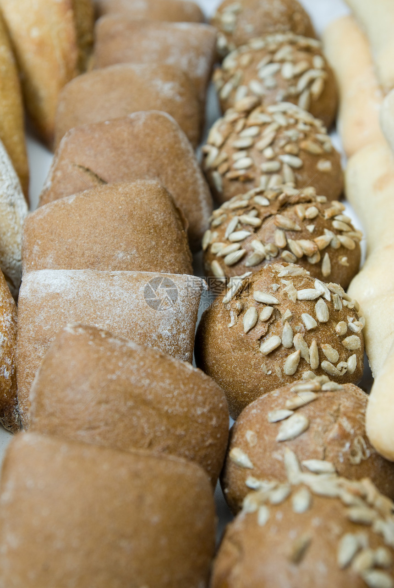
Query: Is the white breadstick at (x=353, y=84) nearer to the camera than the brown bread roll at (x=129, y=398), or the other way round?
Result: the brown bread roll
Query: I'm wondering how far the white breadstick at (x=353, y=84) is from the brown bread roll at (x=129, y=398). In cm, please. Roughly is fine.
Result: ~26cm
